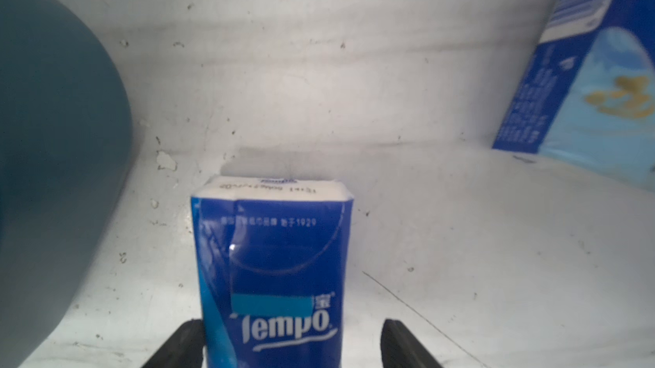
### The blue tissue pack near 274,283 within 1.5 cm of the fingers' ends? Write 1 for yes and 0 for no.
0

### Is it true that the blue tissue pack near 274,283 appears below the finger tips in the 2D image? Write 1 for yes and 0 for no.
0

